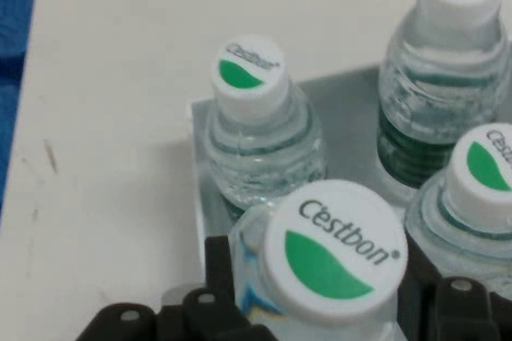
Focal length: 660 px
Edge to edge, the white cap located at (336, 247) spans 1.4 inches.
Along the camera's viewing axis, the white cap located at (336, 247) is 6.5 inches out.
